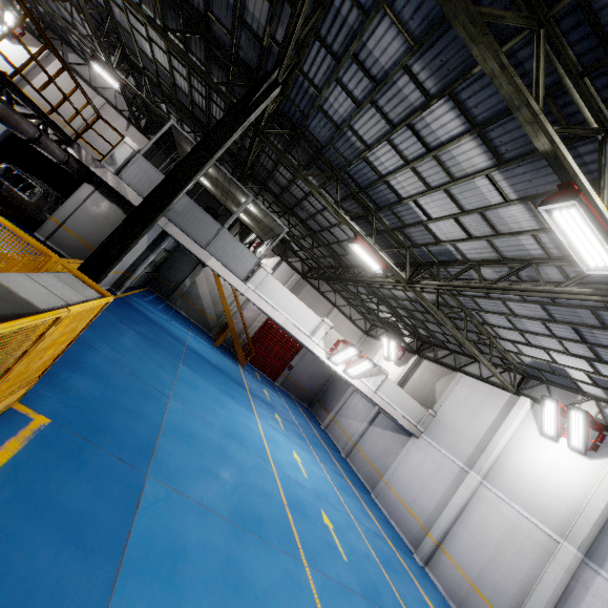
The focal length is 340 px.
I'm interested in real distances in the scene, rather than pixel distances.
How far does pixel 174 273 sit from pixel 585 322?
2353 centimetres

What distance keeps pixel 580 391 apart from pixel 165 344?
17.0 metres

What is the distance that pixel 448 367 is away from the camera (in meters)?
19.0

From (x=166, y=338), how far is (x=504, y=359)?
51.7 ft

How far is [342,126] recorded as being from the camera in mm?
9356

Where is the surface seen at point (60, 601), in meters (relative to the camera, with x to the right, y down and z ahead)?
(-2.54, 3.11, 3.64)

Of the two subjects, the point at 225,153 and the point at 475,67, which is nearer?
the point at 475,67

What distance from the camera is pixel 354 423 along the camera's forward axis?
22.7 metres

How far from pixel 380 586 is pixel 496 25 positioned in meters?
12.6

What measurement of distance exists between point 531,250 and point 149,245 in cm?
1590

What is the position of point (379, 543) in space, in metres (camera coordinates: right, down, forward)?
(2.72, 8.56, 11.98)

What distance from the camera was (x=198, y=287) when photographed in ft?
83.3

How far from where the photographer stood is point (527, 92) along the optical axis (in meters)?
4.41

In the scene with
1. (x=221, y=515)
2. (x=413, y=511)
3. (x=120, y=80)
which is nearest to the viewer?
(x=221, y=515)

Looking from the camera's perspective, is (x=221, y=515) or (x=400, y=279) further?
(x=400, y=279)

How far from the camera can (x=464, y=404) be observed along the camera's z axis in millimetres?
16531

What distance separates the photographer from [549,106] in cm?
525

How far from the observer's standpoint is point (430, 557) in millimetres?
13112

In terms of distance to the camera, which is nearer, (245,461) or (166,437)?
(166,437)

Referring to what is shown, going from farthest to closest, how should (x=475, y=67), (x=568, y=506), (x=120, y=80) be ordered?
1. (x=120, y=80)
2. (x=568, y=506)
3. (x=475, y=67)

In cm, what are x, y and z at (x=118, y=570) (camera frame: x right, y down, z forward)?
(-234, 337, 437)

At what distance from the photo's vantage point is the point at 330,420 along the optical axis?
2487 centimetres

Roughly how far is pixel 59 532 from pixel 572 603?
1309 cm
